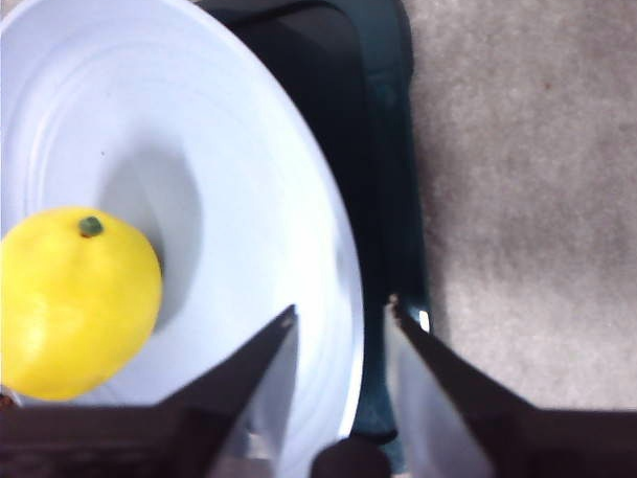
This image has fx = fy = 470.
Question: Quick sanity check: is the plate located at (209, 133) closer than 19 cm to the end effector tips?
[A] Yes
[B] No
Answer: A

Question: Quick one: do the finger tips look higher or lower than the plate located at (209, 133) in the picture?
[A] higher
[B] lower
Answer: B

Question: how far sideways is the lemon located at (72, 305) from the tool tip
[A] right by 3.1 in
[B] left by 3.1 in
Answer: B

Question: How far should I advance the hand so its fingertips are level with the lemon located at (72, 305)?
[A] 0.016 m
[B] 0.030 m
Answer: A

